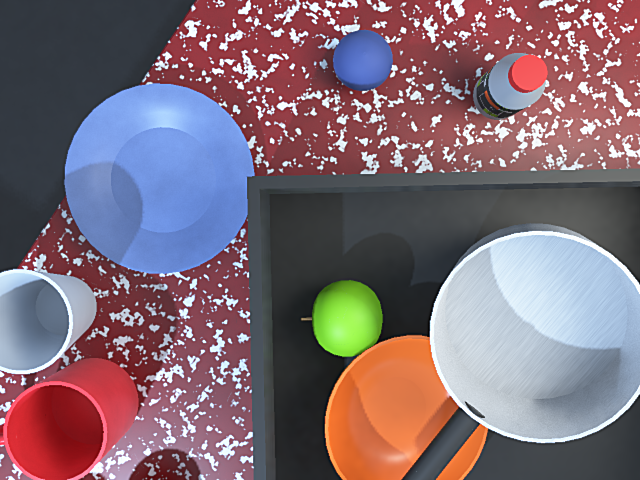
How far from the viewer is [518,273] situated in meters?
0.655

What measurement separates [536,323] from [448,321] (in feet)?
0.259

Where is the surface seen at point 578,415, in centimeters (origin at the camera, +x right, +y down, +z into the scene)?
(21.5, 14.6, 60.3)

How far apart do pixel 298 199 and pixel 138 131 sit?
17.3cm

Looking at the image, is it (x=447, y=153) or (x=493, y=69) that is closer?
(x=493, y=69)

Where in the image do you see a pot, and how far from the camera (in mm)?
[533,340], 659 mm

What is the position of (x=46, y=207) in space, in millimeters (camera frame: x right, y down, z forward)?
(-593, -70, 1568)

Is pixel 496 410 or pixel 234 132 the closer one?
pixel 496 410

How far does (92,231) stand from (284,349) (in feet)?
0.728

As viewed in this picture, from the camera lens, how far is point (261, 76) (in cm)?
72.2

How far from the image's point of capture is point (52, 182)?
156.6cm

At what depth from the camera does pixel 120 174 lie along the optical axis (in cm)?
72.0

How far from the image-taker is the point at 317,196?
0.722 metres

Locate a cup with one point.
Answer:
(41, 318)

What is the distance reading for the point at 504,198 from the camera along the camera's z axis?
2.368ft

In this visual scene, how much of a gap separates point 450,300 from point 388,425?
0.144 metres

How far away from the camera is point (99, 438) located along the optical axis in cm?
72.7

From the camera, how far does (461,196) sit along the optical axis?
28.42 inches

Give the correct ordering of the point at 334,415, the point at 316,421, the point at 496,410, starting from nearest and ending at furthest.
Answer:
the point at 496,410
the point at 334,415
the point at 316,421
